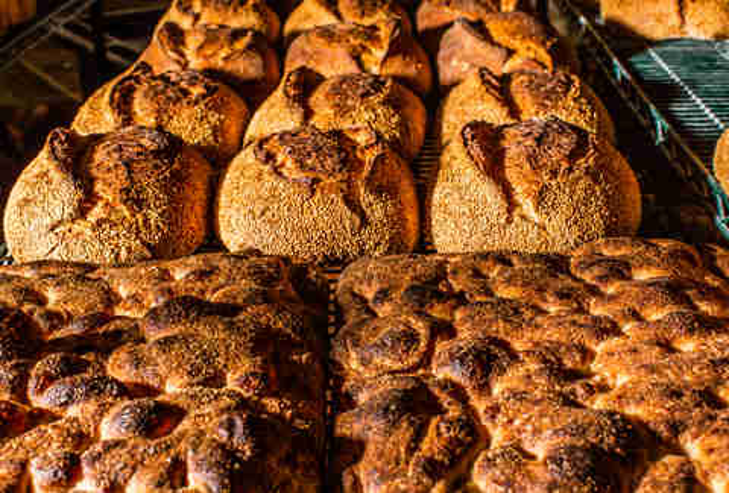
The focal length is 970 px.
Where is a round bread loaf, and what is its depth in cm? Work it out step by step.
Position in the image: (530, 188)
Edges: (432, 193), (637, 185)
Apparent size = √((637 − 432)² + (193 − 185)²) = 205 px
Actual size ≈ 21.0 cm
Distance = focal length × actual size ÷ apparent size = 970 × 21.0 ÷ 205 = 99.4 cm
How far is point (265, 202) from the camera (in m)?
0.99
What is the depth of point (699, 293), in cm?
85.1
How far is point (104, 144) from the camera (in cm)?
103.4
